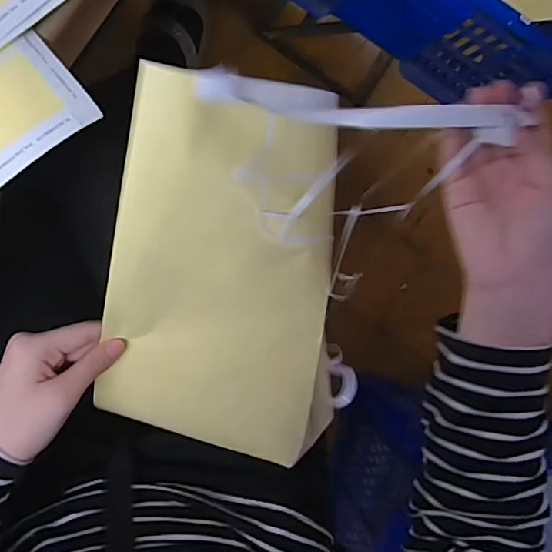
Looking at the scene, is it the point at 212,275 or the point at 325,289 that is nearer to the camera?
the point at 212,275

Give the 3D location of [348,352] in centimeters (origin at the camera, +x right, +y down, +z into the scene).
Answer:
(15.2, 16.3, 114.7)

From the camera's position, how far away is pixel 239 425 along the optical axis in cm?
43.5

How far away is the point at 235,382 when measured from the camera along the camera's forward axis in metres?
0.425

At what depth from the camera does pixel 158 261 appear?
1.112 feet

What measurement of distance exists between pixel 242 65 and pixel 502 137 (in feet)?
2.816

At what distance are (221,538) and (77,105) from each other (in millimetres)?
340

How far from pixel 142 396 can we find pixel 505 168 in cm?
31.2

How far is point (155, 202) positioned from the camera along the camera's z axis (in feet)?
1.026

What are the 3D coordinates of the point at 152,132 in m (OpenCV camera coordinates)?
(-0.073, -0.084, 0.286)

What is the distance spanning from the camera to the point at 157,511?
0.413 meters

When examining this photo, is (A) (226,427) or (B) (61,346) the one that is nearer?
(B) (61,346)

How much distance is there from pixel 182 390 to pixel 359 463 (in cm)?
78.6

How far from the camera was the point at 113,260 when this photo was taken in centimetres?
33.0

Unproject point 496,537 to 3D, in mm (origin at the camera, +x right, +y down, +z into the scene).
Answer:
(150, 179, 387)

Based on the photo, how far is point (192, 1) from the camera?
0.819m

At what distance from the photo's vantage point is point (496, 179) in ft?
1.201

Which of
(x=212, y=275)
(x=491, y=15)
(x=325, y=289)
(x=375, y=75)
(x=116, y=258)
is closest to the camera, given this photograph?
(x=116, y=258)

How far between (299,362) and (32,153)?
0.264 meters

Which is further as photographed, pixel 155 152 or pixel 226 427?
pixel 226 427

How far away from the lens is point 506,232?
1.147ft

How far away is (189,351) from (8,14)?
26.5cm

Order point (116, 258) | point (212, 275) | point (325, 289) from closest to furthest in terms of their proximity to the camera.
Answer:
point (116, 258) → point (212, 275) → point (325, 289)
